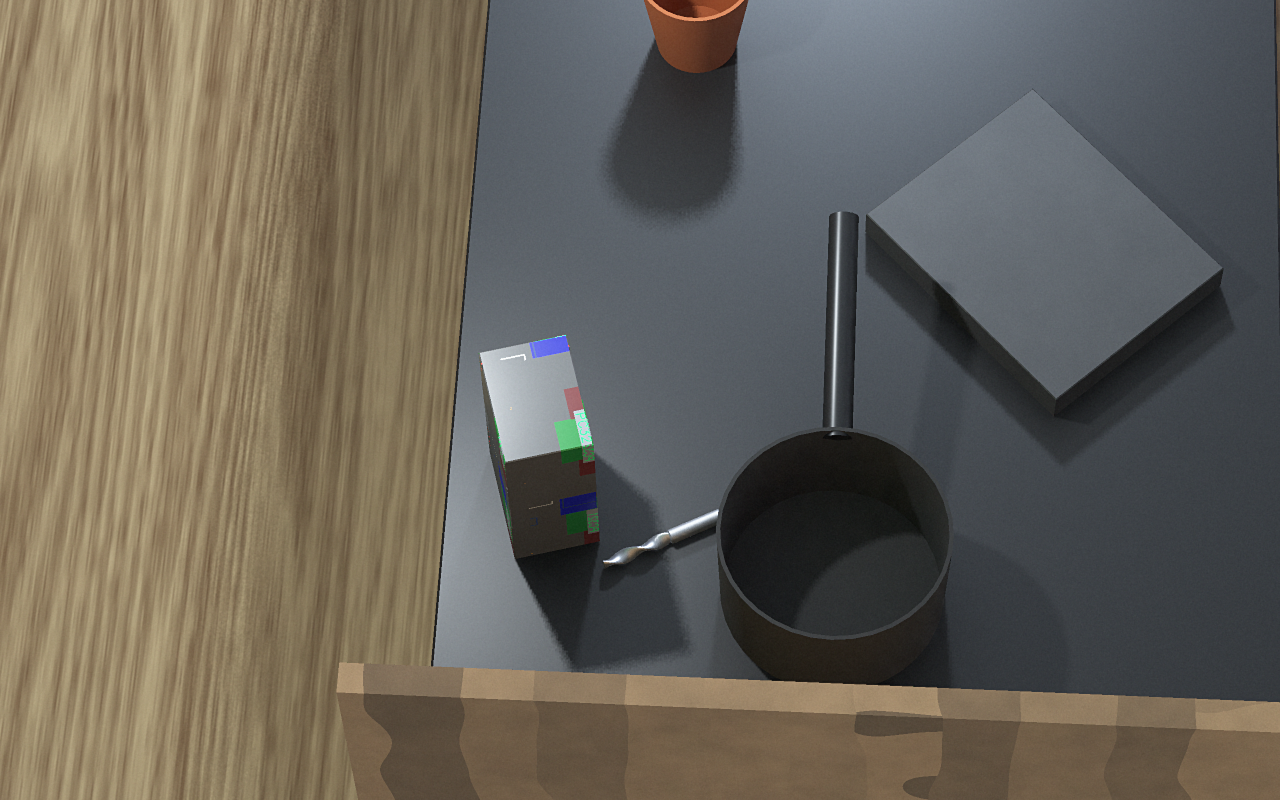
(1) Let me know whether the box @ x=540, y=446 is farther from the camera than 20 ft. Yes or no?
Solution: No
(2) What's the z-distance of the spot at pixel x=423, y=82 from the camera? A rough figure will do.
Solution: 14 ft
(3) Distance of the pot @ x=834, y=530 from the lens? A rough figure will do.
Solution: 10 ft
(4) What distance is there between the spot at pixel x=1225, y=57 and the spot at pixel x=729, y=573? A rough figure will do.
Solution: 2 ft
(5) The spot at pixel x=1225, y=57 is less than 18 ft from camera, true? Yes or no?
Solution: Yes
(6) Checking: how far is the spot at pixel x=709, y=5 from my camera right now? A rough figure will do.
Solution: 11 ft
